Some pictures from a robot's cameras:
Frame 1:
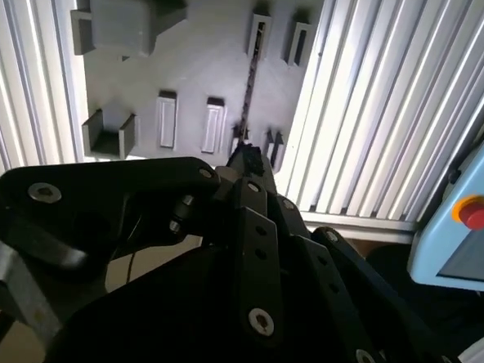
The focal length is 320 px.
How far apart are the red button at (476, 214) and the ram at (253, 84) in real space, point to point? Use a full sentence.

A string stretched from the red button at (476, 214) to the ram at (253, 84) would measure 26.5 cm.

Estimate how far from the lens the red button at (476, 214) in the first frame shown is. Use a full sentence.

In camera coordinates, the red button at (476, 214) in the first frame shown has a depth of 33.3 cm.

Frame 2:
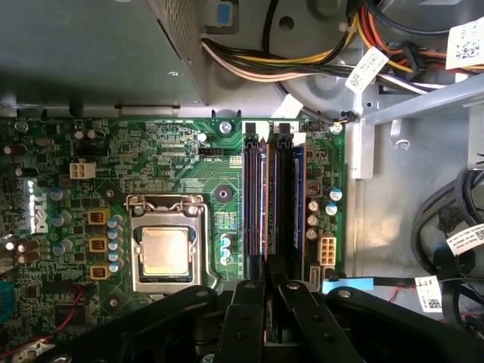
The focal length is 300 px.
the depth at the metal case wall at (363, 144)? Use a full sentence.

The photo places the metal case wall at (363, 144) at a depth of 20.1 cm.

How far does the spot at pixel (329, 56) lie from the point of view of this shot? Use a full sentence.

The spot at pixel (329, 56) sits 18.9 cm from the camera.

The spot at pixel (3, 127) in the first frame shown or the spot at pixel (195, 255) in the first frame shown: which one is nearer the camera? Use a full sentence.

Of the spot at pixel (3, 127) in the first frame shown and the spot at pixel (195, 255) in the first frame shown, nearest the camera position is the spot at pixel (195, 255) in the first frame shown.

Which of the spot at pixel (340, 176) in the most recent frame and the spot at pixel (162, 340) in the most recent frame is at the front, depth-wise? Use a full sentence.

Measured from the camera, the closer of the spot at pixel (340, 176) in the most recent frame and the spot at pixel (162, 340) in the most recent frame is the spot at pixel (162, 340) in the most recent frame.

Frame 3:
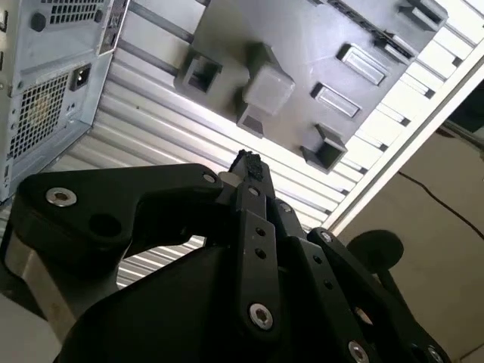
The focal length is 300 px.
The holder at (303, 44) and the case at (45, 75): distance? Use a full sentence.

The holder at (303, 44) and the case at (45, 75) are 23.6 cm apart.

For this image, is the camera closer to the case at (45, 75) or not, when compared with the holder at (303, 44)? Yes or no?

Yes.

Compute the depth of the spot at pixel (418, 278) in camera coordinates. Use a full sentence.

Looking through the camera, the spot at pixel (418, 278) is about 174.2 cm away.

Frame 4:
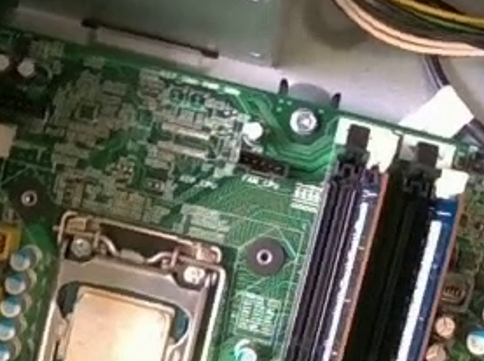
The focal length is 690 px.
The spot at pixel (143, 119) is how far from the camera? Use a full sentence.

The depth of the spot at pixel (143, 119) is 21.6 cm.

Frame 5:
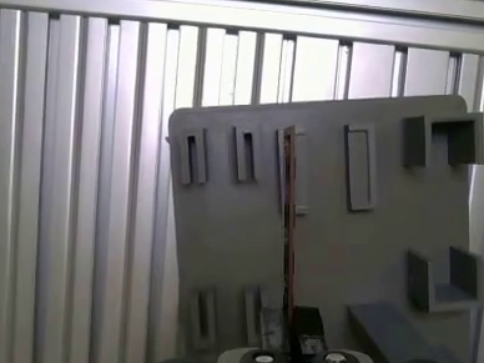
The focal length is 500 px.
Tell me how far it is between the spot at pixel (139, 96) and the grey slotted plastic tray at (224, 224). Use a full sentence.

The vector from the spot at pixel (139, 96) to the grey slotted plastic tray at (224, 224) has a length of 10.4 cm.

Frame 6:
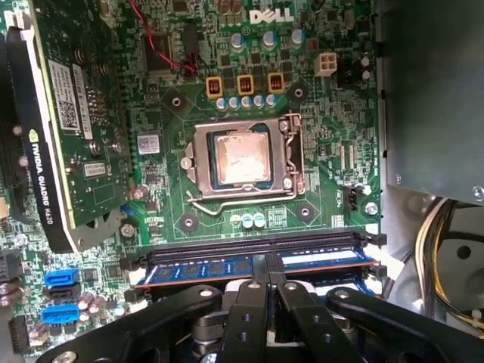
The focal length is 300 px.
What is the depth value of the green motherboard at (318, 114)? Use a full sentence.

The green motherboard at (318, 114) is at a depth of 18.5 cm.

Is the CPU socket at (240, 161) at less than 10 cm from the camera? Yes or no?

No.

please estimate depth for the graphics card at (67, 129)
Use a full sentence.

The distance from the camera to the graphics card at (67, 129) is 11.7 cm.

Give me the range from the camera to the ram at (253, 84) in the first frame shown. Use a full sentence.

The ram at (253, 84) in the first frame shown has a depth from the camera of 30.9 cm.

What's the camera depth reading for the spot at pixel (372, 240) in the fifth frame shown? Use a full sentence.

The camera's distance to the spot at pixel (372, 240) in the fifth frame shown comes out to 34.3 cm.

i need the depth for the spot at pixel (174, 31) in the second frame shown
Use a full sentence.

The spot at pixel (174, 31) in the second frame shown sits 9.6 cm from the camera.

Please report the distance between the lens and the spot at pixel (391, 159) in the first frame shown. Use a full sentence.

The spot at pixel (391, 159) in the first frame shown has a depth from the camera of 36.6 cm.

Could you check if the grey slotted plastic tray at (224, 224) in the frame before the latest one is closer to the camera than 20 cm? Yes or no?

No.

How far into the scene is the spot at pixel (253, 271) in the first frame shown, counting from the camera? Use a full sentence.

The estimated depth of the spot at pixel (253, 271) in the first frame shown from the camera is 7.5 cm.

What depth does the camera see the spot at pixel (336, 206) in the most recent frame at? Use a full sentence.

Seen from the camera, the spot at pixel (336, 206) in the most recent frame lies at a depth of 19.3 cm.

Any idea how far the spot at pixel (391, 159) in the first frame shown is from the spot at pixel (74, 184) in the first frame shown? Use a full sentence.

The distance separating the spot at pixel (391, 159) in the first frame shown and the spot at pixel (74, 184) in the first frame shown is roughly 35.8 cm.

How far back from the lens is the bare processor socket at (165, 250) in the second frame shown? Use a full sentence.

The bare processor socket at (165, 250) in the second frame shown sits 19.5 cm from the camera.

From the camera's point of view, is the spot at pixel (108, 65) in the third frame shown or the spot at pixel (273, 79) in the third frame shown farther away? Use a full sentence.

Of the spot at pixel (273, 79) in the third frame shown and the spot at pixel (108, 65) in the third frame shown, the camera is farther from the spot at pixel (108, 65) in the third frame shown.

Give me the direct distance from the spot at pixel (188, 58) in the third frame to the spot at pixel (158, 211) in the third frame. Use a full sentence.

The direct distance between the spot at pixel (188, 58) in the third frame and the spot at pixel (158, 211) in the third frame works out to 27.3 cm.

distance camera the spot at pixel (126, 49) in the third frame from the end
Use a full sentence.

From where the picture was taken, the spot at pixel (126, 49) in the third frame from the end is about 22.1 cm away.

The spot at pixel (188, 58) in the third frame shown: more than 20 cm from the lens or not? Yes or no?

Yes.

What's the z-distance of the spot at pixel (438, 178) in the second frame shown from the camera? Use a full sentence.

From where the picture was taken, the spot at pixel (438, 178) in the second frame shown is about 21.7 cm away.

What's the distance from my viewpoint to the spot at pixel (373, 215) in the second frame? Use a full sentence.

The camera sees the spot at pixel (373, 215) in the second frame at a depth of 21.8 cm.

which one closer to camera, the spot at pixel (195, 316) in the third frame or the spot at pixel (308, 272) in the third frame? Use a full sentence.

Looking at the spot at pixel (195, 316) in the third frame and the spot at pixel (308, 272) in the third frame, the camera sits closer to the spot at pixel (195, 316) in the third frame.

